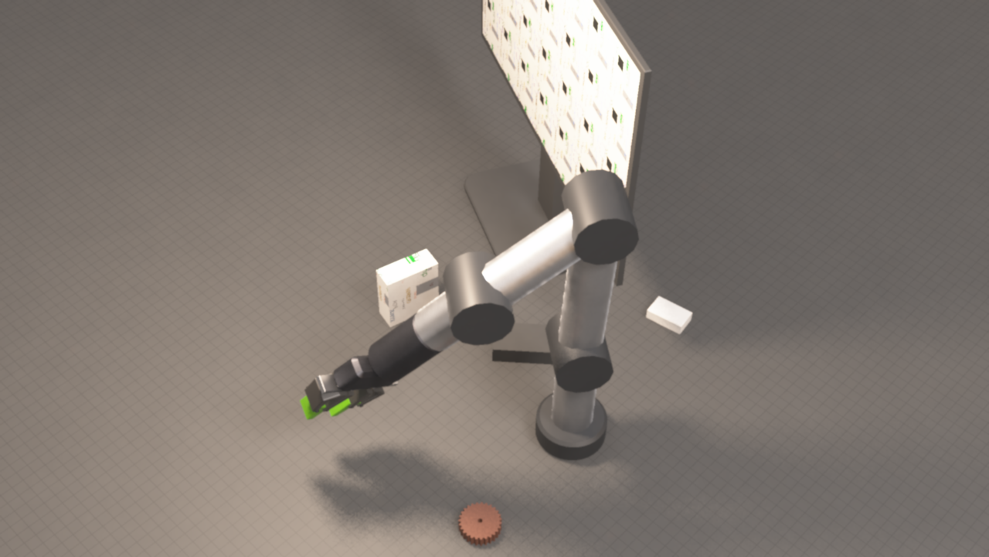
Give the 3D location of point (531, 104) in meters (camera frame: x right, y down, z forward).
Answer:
(0.050, -0.231, 1.655)

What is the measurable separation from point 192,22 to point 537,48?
741mm

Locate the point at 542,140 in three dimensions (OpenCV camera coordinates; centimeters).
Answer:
(6.4, -18.2, 164.4)

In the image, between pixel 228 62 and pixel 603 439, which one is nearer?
pixel 603 439

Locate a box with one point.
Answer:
[407, 286]

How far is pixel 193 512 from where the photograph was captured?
142.3 centimetres

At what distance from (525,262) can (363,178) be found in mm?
632

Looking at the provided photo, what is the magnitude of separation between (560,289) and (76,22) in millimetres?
969

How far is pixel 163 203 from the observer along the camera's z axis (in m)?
1.764

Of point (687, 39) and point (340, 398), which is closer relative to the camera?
point (340, 398)

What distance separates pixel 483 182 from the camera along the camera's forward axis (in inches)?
70.43

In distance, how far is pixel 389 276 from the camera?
5.129 feet

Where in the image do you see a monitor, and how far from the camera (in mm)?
[564, 107], 1525 mm

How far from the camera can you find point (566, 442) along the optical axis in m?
1.456

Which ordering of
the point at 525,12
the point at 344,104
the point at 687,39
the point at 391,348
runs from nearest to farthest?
the point at 391,348 → the point at 525,12 → the point at 344,104 → the point at 687,39

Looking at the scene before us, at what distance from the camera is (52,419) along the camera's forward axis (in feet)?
4.946

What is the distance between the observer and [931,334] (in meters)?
1.622

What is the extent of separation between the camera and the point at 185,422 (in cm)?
150.8

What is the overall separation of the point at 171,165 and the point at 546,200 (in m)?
0.556
